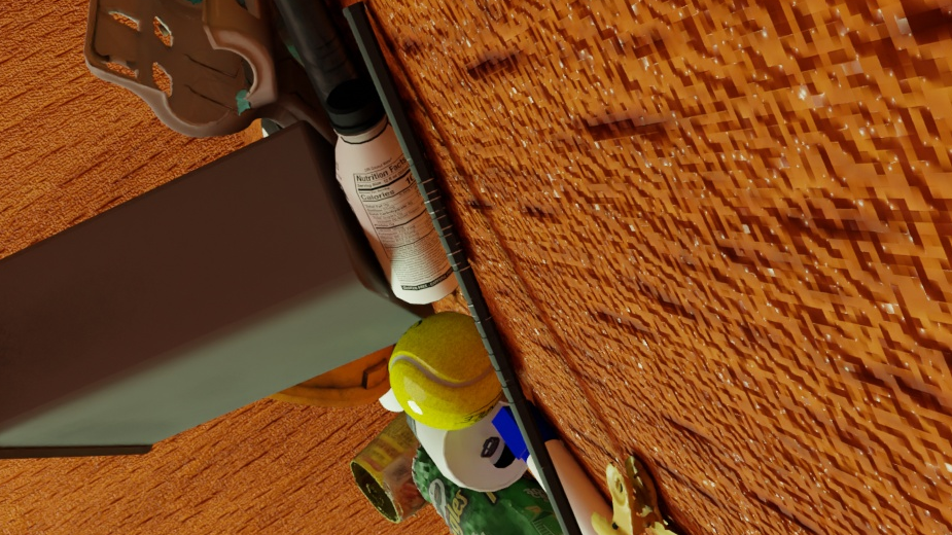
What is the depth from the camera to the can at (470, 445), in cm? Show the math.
Opposite edges: (409, 417), (527, 470)
Actual size parallel to the image plane: about 8.3 cm
Apparent size = sqrt((527 - 409)^2 + (470 - 417)^2) = 129 px
Focal length: about 940 px
Distance = focal length * actual size / apparent size = 940 * 8.3 / 129 = 60.5 cm
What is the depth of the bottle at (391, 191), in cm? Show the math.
Opposite edges: (336, 86), (428, 304)
Actual size parallel to the image plane: about 10.9 cm
Apparent size = sqrt((428 - 336)^2 + (304 - 86)^2) = 237 px
Distance = focal length * actual size / apparent size = 940 * 10.9 / 237 = 43.2 cm
